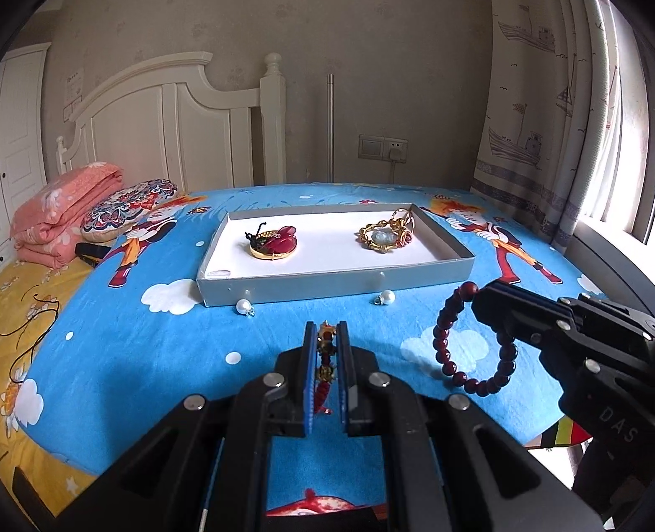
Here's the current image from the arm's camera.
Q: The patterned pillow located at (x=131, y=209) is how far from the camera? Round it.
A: 22 inches
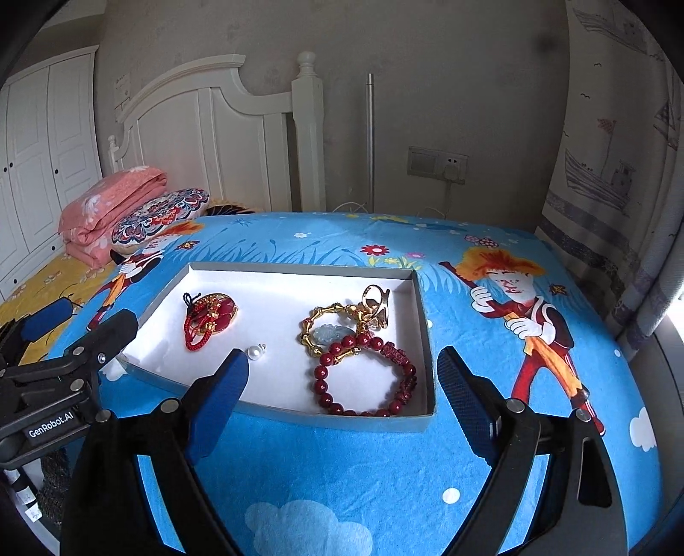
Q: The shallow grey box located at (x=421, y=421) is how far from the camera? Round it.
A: 6 inches
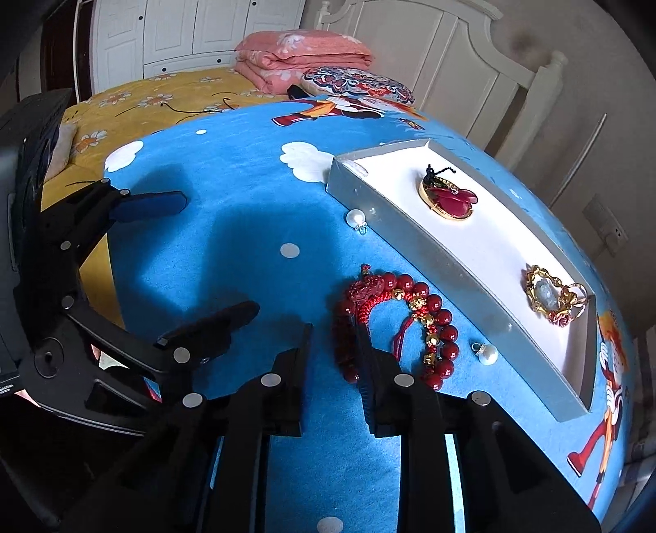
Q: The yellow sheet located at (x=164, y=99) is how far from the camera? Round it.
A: 29 inches
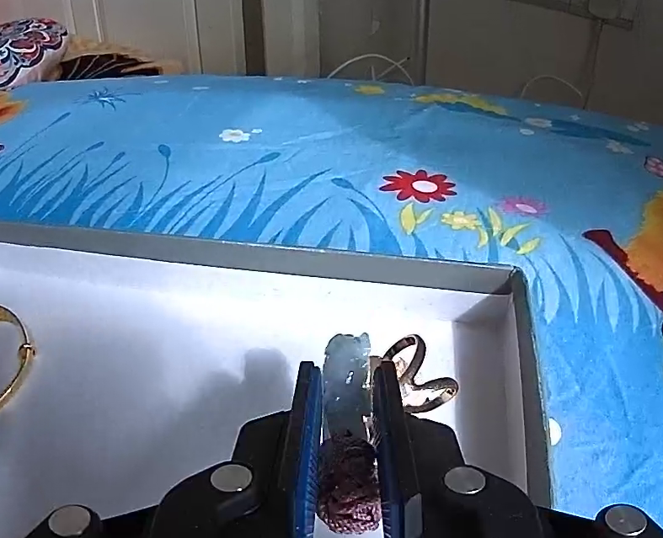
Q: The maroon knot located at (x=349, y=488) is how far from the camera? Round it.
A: 4 inches
